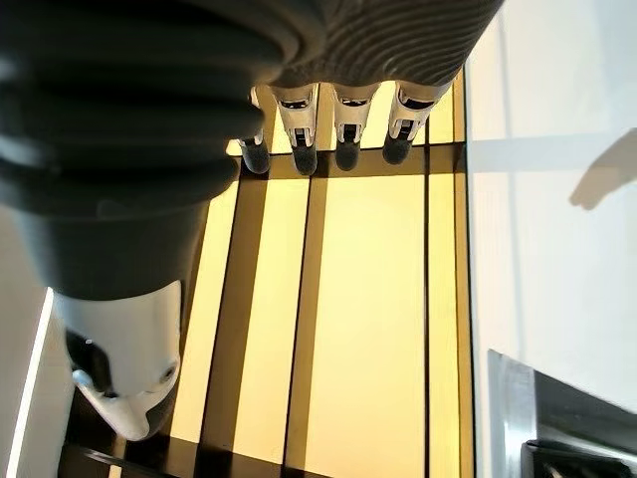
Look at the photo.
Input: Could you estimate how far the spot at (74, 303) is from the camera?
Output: 0.065 metres
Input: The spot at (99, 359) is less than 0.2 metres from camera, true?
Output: yes
